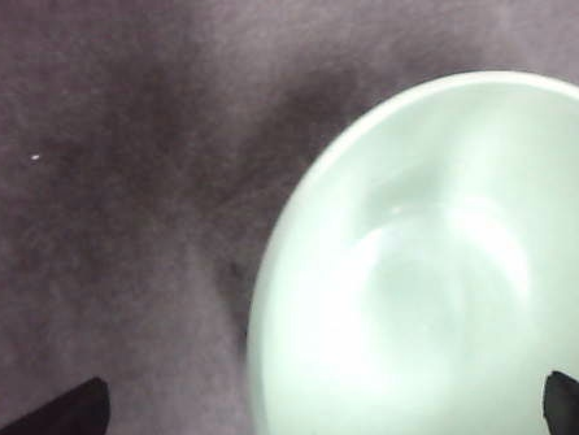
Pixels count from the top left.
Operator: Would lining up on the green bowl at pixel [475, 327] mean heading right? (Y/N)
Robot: Y
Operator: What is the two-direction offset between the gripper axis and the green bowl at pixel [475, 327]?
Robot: right by 0.048 meters; down by 0.023 meters
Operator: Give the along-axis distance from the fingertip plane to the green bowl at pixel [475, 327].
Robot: approximately 0.072 meters
